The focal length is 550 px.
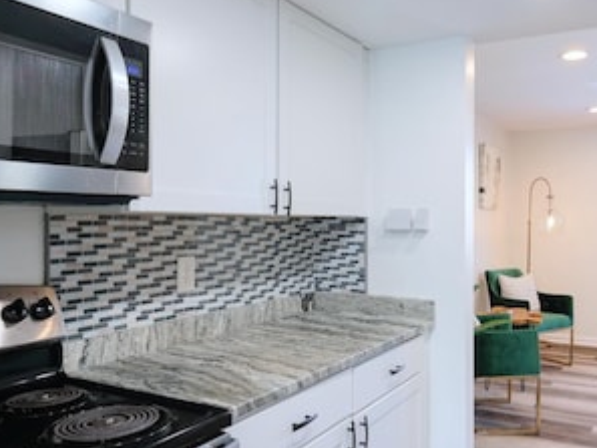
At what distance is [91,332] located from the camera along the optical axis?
5.83 feet

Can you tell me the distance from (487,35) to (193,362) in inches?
72.9

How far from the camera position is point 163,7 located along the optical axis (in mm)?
1632

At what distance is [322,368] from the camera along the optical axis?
1694 mm

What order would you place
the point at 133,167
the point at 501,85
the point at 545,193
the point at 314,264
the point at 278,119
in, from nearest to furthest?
the point at 133,167, the point at 278,119, the point at 314,264, the point at 501,85, the point at 545,193

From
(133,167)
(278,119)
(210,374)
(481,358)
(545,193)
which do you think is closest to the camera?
(133,167)

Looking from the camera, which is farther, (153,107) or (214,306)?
(214,306)

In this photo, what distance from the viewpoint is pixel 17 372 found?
1.53m

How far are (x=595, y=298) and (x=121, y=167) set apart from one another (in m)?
5.63

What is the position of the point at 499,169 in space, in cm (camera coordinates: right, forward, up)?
(212, 554, 57)

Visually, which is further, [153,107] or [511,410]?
[511,410]

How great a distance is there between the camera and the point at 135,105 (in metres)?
1.39

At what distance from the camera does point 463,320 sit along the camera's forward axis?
2.39 metres

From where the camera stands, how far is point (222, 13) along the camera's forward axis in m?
1.82

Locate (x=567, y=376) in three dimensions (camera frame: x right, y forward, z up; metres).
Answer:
(2.43, 4.66, -1.37)

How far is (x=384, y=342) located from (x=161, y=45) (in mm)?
1263

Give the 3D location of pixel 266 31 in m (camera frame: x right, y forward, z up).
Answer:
(-0.10, 2.00, 0.69)

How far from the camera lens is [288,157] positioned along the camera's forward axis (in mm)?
2089

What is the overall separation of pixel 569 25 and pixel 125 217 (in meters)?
1.96

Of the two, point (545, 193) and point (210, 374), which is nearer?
point (210, 374)

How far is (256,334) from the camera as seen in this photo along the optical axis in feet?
7.21

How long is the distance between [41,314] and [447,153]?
5.54 ft

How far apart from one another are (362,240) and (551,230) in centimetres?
405
